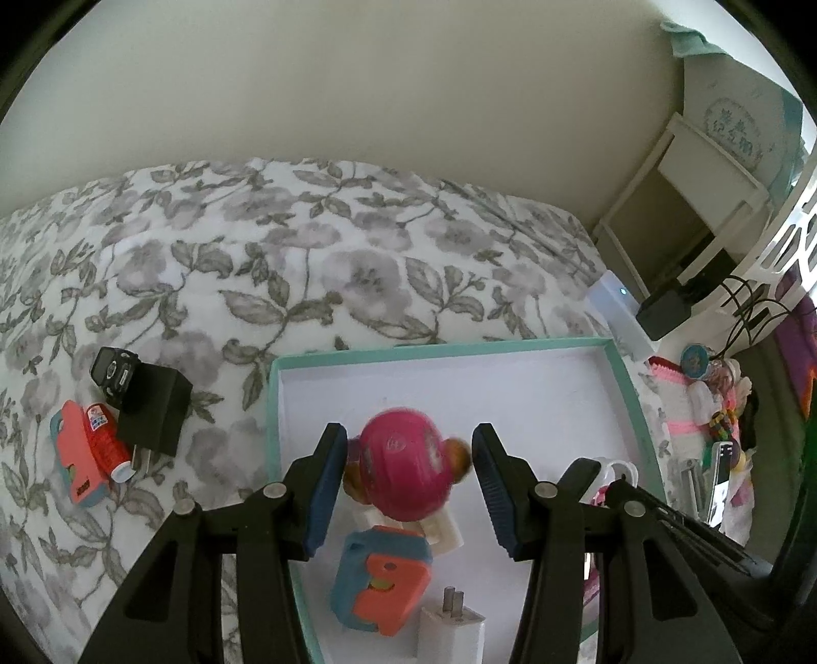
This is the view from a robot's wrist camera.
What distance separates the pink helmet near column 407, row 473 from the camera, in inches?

3.6

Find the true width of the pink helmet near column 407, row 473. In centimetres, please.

2.9

